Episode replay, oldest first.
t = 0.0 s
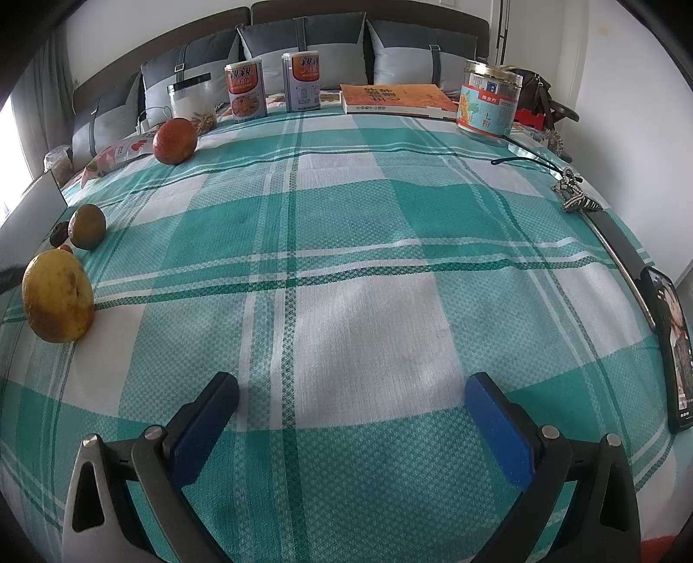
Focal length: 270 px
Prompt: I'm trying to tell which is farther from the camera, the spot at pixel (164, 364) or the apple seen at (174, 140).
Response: The apple seen at (174, 140).

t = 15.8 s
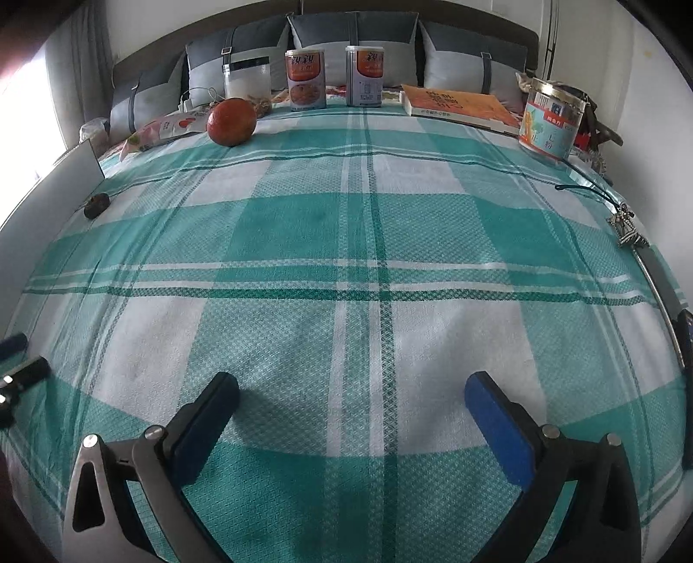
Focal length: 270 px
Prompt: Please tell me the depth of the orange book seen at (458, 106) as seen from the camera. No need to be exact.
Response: ~340 mm.

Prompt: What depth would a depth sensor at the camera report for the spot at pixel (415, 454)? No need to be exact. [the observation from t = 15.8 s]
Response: ~90 mm.

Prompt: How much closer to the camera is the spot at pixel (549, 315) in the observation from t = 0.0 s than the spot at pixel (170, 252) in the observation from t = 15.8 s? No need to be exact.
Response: 34 mm.

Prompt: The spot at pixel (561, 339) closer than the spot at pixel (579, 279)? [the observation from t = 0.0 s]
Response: Yes.

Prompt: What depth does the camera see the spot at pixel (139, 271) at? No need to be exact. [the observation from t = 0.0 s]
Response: ~152 mm.

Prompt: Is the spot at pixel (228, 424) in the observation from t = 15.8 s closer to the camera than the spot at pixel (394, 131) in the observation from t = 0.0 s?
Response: Yes.

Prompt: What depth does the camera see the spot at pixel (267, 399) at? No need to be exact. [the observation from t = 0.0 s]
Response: ~104 mm.

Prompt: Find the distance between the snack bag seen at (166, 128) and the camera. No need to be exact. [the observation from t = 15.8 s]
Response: ~328 mm.

